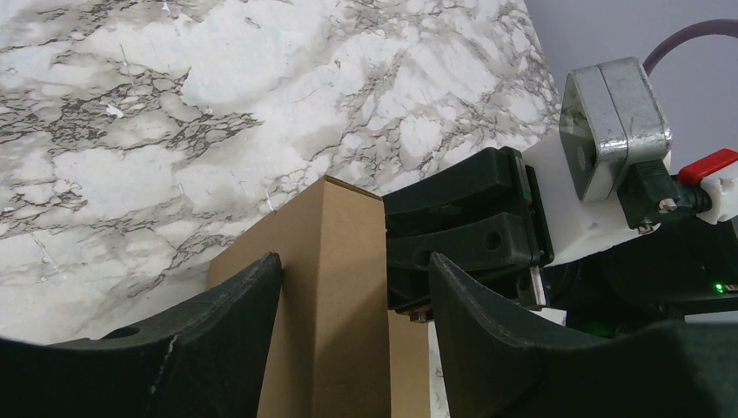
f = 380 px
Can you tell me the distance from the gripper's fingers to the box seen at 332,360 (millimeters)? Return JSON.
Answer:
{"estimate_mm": 40}
